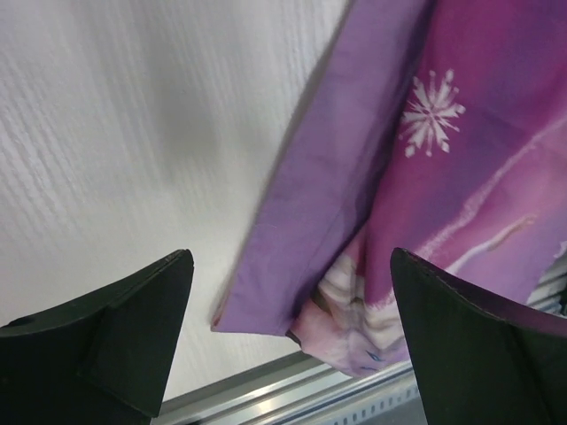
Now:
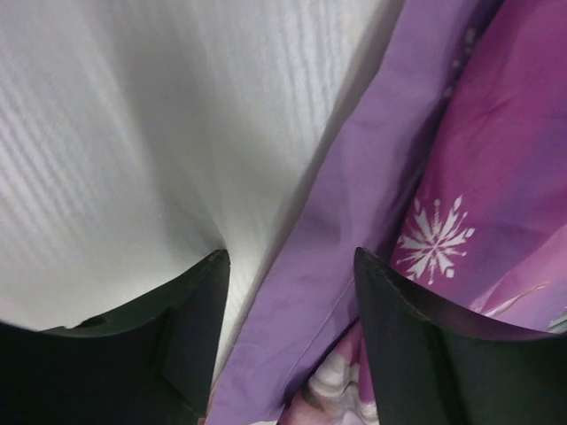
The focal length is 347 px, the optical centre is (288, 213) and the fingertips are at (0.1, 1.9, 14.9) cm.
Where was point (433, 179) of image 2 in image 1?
[428, 53]
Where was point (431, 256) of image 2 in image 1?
[429, 125]
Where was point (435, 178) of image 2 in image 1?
[430, 52]
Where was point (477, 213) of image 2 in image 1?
[466, 94]
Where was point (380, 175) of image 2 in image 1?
[384, 58]
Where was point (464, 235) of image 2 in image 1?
[457, 109]
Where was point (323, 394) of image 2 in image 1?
[332, 296]
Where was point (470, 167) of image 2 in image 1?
[459, 41]
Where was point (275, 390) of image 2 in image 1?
[286, 295]
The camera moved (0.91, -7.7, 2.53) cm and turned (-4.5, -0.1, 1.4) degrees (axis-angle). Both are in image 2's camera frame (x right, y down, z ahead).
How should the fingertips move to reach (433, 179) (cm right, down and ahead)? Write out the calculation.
Same point in image 1: (428, 53)
Lens distortion: small
With the camera's turn undone = (428, 53) rotated by (4.5, 0.1, -1.4) degrees = (430, 15)
Shift in y = 15 - 179 = -164 px
Pixels from centre = 15 - 213 = -198 px
Depth = (focal length * move down - pixels from centre * move ahead) / shift = (347 * (-7.7) - (-198) * 2.53) / (-164) = (-2671.9 - (-500.94)) / (-164) = -2170.96 / (-164) = 13.2 cm
Right of the camera = (x - centre x) * depth / focal length = (433 - 288) * 13.2 / 347 = 5.5 cm
Down from the camera = (y - centre y) * depth / focal length = (179 - 213) * 13.2 / 347 = -1.3 cm
From the fingertips = (right, down, depth) - fingertips = (5.5, -1.3, 13.2) - (0.1, 1.9, 14.9) = (5.4, -3.2, -1.7) cm
Between the fingers? no
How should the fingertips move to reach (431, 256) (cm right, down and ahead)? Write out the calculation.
Same point in image 1: (429, 125)
Lens distortion: small
With the camera's turn undone = (429, 125) rotated by (4.5, 0.1, -1.4) degrees = (431, 92)
Shift in y = 92 - 256 = -164 px
Pixels from centre = 92 - 213 = -121 px
Depth = (focal length * move down - pixels from centre * move ahead) / shift = (347 * (-7.7) - (-121) * 2.53) / (-164) = (-2671.9 - (-306.13)) / (-164) = -2365.77 / (-164) = 14.4 cm
Right of the camera = (x - centre x) * depth / focal length = (431 - 288) * 14.4 / 347 = 5.9 cm
Down from the camera = (y - centre y) * depth / focal length = (256 - 213) * 14.4 / 347 = 1.8 cm
From the fingertips = (right, down, depth) - fingertips = (5.9, 1.8, 14.4) - (0.1, 1.9, 14.9) = (5.8, -0.1, -0.5) cm
Between the fingers? no
